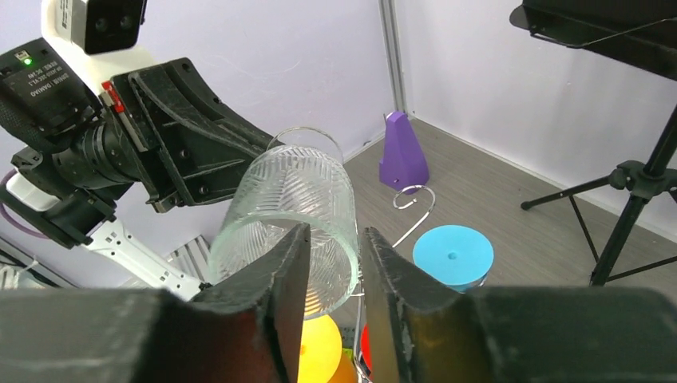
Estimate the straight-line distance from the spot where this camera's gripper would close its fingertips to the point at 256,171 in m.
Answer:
0.065

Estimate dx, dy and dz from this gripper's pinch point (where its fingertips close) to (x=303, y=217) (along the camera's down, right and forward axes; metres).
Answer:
(-0.005, -0.014, 0.009)

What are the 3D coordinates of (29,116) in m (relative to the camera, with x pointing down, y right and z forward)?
(-0.055, -0.225, 0.247)

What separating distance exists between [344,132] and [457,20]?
17.17 inches

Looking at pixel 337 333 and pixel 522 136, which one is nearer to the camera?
pixel 337 333

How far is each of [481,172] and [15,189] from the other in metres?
0.871

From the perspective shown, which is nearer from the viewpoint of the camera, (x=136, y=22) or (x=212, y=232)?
(x=136, y=22)

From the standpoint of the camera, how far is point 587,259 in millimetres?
646

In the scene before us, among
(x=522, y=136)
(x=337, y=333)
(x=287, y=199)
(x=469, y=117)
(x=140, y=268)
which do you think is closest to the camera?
(x=287, y=199)

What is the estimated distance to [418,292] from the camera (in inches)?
3.04

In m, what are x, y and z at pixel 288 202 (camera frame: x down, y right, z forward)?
(0.005, -0.024, 0.162)

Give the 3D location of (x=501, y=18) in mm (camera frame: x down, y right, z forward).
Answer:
(-354, 329, 697)

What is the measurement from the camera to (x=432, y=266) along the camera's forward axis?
333 millimetres

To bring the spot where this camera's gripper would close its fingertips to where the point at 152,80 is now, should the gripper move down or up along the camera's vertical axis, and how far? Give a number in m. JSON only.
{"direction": "up", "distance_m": 0.090}

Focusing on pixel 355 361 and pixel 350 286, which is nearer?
pixel 350 286

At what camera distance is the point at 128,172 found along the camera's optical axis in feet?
0.882

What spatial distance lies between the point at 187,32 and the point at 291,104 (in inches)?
11.83

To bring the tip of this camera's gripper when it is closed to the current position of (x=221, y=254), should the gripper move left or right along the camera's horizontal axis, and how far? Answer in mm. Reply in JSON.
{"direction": "left", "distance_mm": 51}

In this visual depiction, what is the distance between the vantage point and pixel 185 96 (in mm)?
246

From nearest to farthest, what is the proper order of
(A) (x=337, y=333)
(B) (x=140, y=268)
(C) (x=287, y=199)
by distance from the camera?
(C) (x=287, y=199), (A) (x=337, y=333), (B) (x=140, y=268)

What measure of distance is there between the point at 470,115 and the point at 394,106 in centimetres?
28.6

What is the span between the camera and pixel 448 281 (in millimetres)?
314

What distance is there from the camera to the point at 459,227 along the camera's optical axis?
35.8 cm

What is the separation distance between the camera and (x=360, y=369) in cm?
58.4

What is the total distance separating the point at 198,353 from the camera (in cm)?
4.2

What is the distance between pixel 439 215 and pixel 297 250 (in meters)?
0.737

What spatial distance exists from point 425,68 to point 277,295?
989mm
